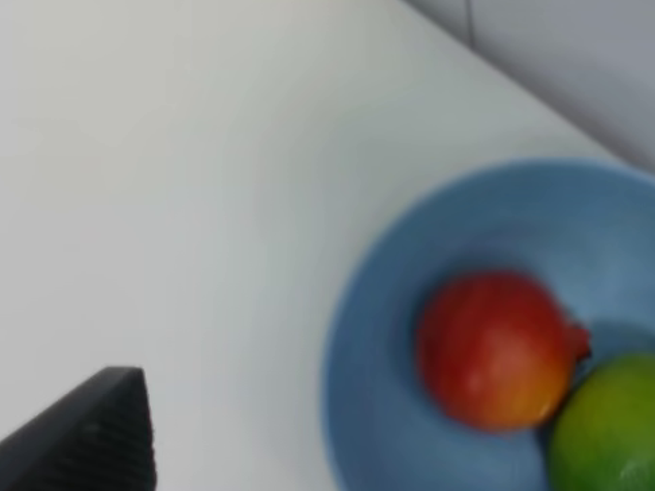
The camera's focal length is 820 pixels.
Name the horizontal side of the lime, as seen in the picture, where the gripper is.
left
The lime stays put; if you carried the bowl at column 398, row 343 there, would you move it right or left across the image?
right
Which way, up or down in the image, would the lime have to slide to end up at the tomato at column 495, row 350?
up
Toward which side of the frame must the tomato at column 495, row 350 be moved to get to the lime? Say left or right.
right
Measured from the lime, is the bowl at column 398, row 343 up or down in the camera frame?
up
